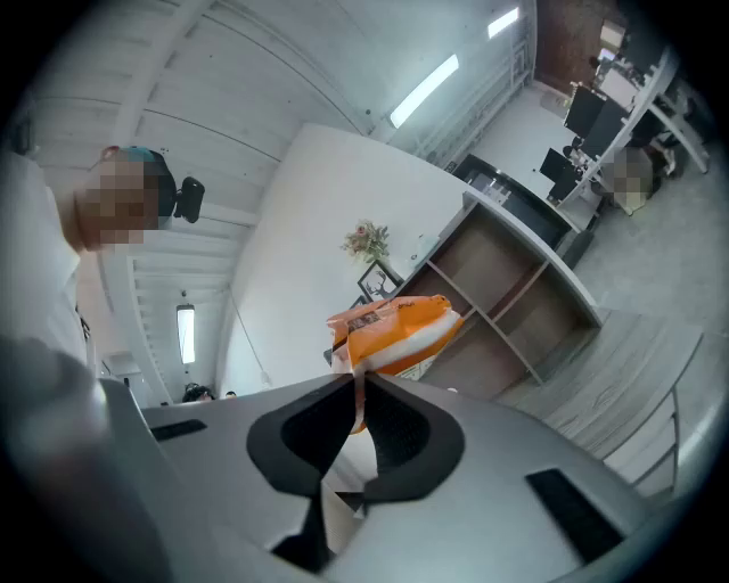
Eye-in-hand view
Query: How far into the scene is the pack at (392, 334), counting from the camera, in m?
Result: about 0.111 m
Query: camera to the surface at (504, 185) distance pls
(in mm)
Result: about 2421 mm
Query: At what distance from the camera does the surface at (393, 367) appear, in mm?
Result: about 109 mm
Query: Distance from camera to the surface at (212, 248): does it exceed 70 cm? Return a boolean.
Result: true
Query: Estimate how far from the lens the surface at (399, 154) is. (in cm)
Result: about 73.5 cm
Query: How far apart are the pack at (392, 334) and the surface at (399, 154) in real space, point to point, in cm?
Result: about 96.0 cm
